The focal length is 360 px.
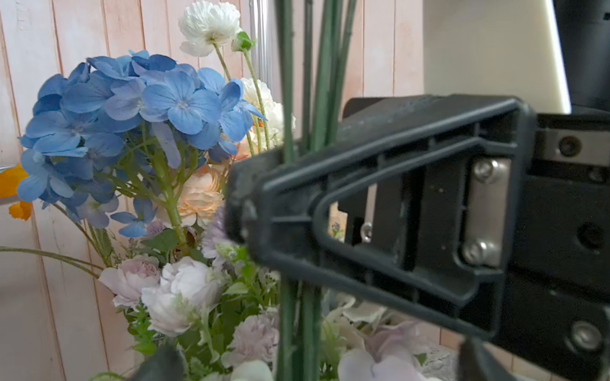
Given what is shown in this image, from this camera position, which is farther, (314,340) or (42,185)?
(42,185)

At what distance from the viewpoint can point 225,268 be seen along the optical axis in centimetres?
22.5

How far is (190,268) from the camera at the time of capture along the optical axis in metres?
0.23

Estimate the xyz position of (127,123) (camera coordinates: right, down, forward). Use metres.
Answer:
(-0.107, -0.039, 0.216)

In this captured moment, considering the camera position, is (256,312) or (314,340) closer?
(314,340)

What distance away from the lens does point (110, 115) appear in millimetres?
209

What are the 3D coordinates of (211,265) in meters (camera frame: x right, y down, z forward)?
(-0.058, 0.043, 0.229)

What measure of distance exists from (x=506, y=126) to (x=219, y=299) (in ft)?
0.57

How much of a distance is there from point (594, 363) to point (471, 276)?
3.5cm

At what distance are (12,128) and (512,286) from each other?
24.73 inches

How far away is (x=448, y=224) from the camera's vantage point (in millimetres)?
98

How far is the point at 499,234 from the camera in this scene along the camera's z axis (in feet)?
0.32

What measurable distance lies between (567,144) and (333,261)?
7.8cm

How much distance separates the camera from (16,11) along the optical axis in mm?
490

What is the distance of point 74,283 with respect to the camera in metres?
0.60

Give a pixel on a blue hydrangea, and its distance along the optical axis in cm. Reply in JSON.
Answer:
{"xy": [137, 125], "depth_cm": 21.8}

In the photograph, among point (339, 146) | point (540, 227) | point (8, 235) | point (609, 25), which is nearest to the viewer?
point (339, 146)

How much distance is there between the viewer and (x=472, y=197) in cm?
10.0
